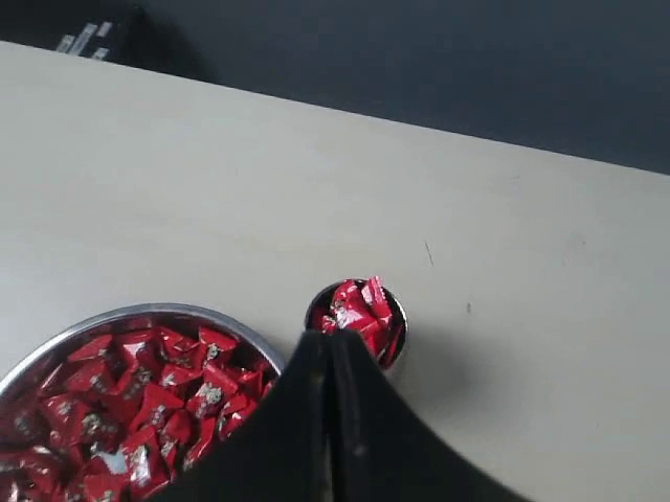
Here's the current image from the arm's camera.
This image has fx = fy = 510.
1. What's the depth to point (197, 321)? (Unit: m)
Point (197, 321) sits about 0.38 metres away.
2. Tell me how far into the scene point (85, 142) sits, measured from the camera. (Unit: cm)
Approximately 51 centimetres.
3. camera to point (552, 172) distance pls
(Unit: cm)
48 centimetres, roughly.
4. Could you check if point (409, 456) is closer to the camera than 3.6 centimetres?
no
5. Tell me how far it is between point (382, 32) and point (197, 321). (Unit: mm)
Straight line: 570 millimetres.
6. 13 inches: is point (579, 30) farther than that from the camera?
yes
